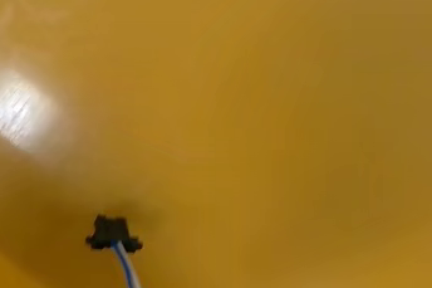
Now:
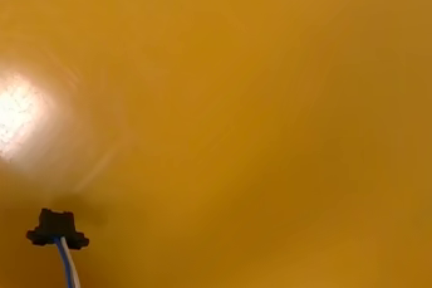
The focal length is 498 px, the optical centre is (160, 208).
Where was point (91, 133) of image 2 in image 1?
[139, 143]
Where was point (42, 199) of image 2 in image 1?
[91, 204]
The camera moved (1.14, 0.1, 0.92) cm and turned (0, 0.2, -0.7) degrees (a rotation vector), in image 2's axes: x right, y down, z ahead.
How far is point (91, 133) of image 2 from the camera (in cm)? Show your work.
Match in image 1: (139, 143)
Lens distortion: small
With the camera's turn undone = (139, 143) rotated by (0, -0.2, 0.7) degrees = (138, 143)
Disparity in x = 138 - 91 = 47 px
Pixels from centre = 138 - 160 = -22 px
Depth = (focal length × move right - pixels from centre × move ahead) / disparity = (498 × 1.14 - (-22) × 0.92) / 47 = (567.72 - (-20.24)) / 47 = 587.96 / 47 = 12.5 cm
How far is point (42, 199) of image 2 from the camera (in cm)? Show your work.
Match in image 1: (91, 204)
Lens distortion: small
With the camera's turn undone = (91, 204) rotated by (0, -0.2, 0.7) degrees = (89, 203)
Disparity in x = 89 - 42 = 47 px
Pixels from centre = 89 - 160 = -71 px
Depth = (focal length × move right - pixels from centre × move ahead) / disparity = (498 × 1.14 - (-71) × 0.92) / 47 = (567.72 - (-65.32)) / 47 = 633.04 / 47 = 13.5 cm
